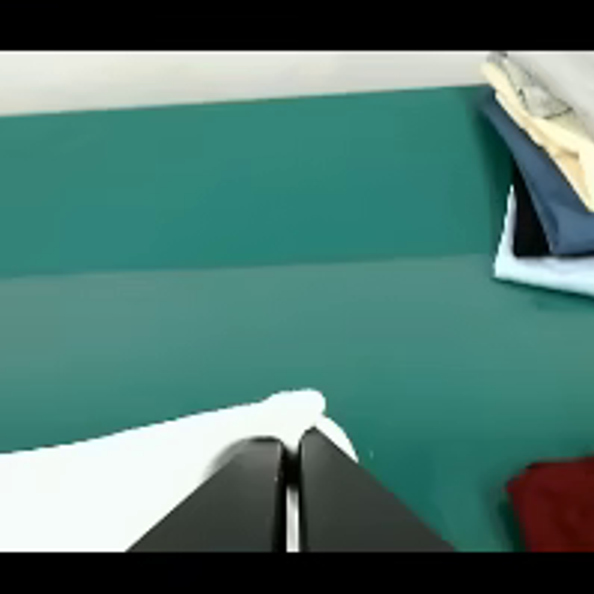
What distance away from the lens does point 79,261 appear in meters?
0.828

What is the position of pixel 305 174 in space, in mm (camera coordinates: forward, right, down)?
(772, 9, -136)

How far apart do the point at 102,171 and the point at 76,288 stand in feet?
0.470

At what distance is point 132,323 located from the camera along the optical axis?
76.2 cm

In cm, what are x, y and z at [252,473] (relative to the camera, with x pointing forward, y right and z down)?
(13.0, -0.9, 3.4)

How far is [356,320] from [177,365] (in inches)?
7.90

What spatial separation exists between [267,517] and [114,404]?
61.0cm

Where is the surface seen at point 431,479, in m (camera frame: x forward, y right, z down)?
(0.636, 0.125, 0.170)

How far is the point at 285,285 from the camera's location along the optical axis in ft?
2.595

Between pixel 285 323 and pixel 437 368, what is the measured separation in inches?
6.67

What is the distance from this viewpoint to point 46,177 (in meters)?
0.756

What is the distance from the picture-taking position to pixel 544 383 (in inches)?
27.37

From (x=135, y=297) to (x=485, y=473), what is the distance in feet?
1.390

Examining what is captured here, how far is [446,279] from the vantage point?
784 millimetres

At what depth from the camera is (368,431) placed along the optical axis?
667mm

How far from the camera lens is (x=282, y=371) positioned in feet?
2.347

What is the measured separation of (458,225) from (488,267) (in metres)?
0.061

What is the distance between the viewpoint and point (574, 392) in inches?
27.08
